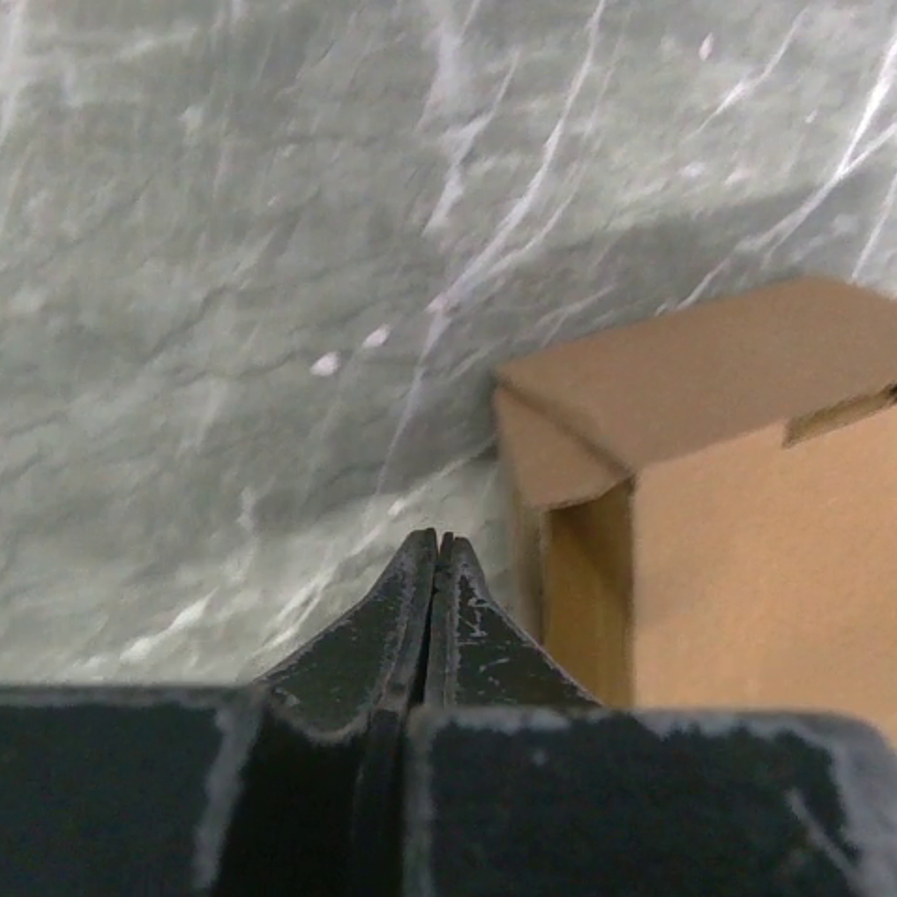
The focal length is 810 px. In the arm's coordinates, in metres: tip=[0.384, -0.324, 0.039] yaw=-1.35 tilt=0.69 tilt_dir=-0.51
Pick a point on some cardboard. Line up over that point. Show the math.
Cardboard: at (744, 439)
Going straight down, the gripper lands at: (393, 500)
Offset right in the image ≈ 0.039 m
Offset up in the image ≈ 0.025 m
Image right, in the arm's axes = (cos(yaw), sin(yaw)) = (cos(-1.35), sin(-1.35)) = (0.219, -0.976)
Image up, in the arm's axes = (-sin(yaw), cos(yaw)) = (0.976, 0.219)
Move = offset right · image right + offset up · image up = 0.039 · (0.219, -0.976) + 0.025 · (0.976, 0.219) = (0.033, -0.033) m
Goal = tip + move = (0.384, -0.324) + (0.033, -0.033) = (0.417, -0.357) m
Length of the move = √(0.033² + (-0.033)²) = 0.047 m
Lined up before moving (within 0.02 m)? 0.047 ≥ 0.02, so no
